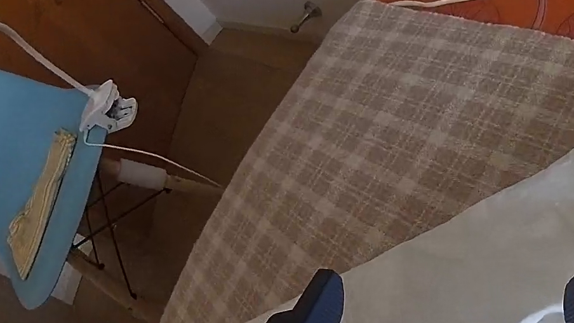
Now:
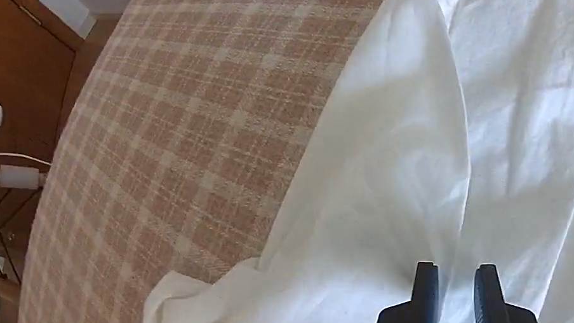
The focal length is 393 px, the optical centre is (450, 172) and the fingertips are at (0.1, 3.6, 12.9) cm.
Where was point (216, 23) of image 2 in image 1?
[504, 74]
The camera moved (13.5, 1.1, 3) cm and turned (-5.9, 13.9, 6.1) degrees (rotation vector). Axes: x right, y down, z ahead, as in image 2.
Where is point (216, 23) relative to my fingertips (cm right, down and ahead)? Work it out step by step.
Same point in image 1: (504, 74)
Lens distortion: too large to triangulate
Depth ≈ 23.5 cm
Right of the camera ≈ -17.2 cm
Down from the camera ≈ -10.9 cm
From the fingertips = (right, down, depth) - fingertips = (-17.2, -10.9, 23.5) - (0.1, 3.6, 12.9) = (-17.3, -14.5, 10.6) cm
Between the fingers? no
